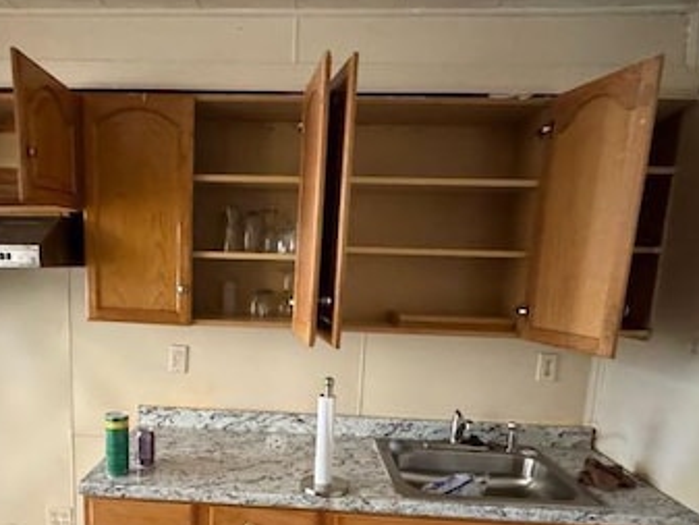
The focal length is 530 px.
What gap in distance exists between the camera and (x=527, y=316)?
1907 millimetres

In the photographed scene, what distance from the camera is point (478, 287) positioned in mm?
2168

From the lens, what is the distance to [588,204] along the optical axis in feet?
5.54

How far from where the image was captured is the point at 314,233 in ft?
4.79

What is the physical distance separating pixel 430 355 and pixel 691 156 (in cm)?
100

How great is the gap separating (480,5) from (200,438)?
1776 mm

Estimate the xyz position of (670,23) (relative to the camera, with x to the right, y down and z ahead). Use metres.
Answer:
(0.97, -0.71, 2.04)

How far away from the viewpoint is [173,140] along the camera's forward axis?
179 centimetres

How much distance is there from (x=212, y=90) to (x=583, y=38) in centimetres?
122

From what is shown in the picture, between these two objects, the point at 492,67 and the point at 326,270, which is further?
the point at 492,67

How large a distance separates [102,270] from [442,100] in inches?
49.4

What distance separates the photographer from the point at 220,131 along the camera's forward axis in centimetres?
207

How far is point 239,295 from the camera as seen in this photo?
2.04 m

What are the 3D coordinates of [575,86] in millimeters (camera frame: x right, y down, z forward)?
(697, -536, 2011)

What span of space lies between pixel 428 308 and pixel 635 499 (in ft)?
2.98

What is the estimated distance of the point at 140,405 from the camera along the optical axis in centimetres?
200

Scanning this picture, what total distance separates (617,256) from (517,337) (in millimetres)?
512

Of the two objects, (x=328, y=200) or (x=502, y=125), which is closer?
(x=328, y=200)

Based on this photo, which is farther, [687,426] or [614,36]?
[614,36]

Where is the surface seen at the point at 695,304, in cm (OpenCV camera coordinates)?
(98, 15, 175)

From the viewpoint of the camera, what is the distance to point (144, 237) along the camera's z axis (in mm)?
1773
